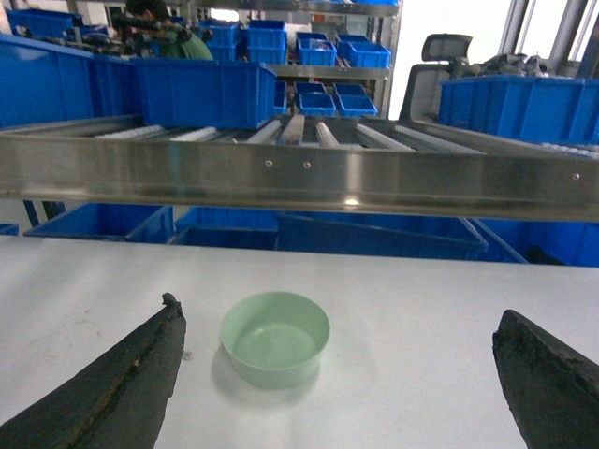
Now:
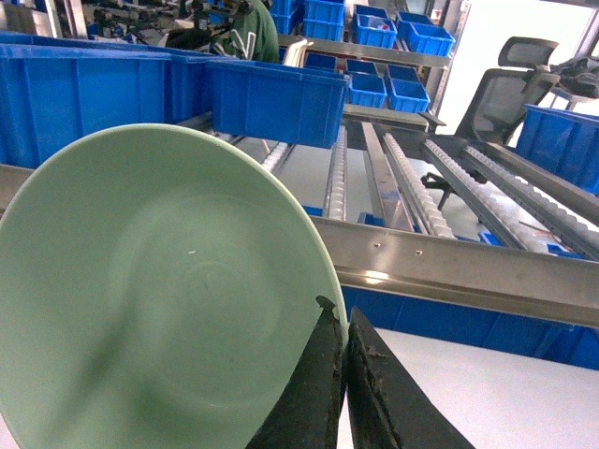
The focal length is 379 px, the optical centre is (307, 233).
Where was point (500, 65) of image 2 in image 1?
[424, 60]
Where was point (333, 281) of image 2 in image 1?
moved
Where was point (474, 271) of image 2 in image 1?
[361, 178]
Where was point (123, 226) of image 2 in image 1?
out of view
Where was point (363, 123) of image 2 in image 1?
[295, 115]
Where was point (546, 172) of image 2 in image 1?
[457, 128]
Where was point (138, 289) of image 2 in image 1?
out of view
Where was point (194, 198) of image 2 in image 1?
out of view
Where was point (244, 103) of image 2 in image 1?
[169, 93]
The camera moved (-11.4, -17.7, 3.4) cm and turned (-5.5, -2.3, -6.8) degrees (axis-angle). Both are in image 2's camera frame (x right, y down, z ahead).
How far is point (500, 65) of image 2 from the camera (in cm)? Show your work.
Match in image 1: (424, 60)
Lens distortion: small
With the camera's turn undone = (424, 60) rotated by (5.5, 2.3, 6.8) degrees = (470, 28)
Parallax in y = 28 − 65 = -37 px
Pixels from centre = 28 − 233 = -205 px
Depth = (focal length × move down − pixels from centre × move ahead) ÷ parallax = (379 × (-17.7) − (-205) × 3.4) ÷ (-37) = (-6708.3 − (-697)) ÷ (-37) = -6011.3 ÷ (-37) = 162.5 cm
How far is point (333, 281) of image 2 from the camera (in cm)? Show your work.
Match in image 1: it moved, so can't triangulate
Estimated depth ≈ 10.1 cm
